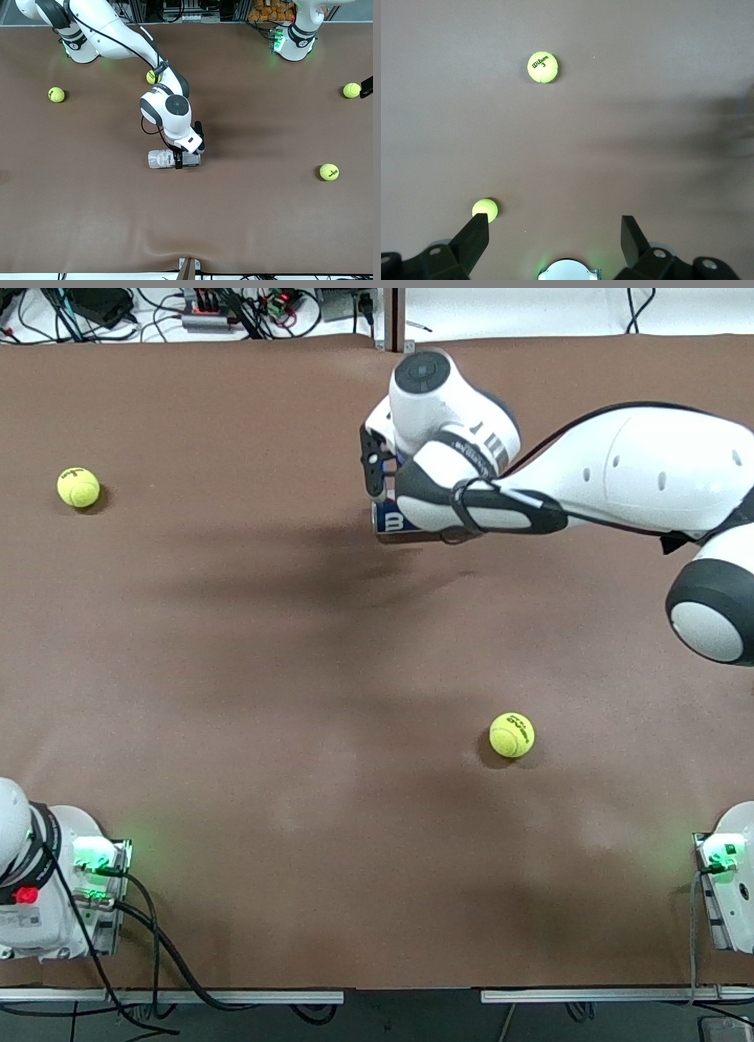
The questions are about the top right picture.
Robot: what's my move to the balls at <542, 67> in my own frame, on all axes? Don't use digits.
Answer: Left five centimetres, up twenty centimetres, forward thirty-four centimetres.
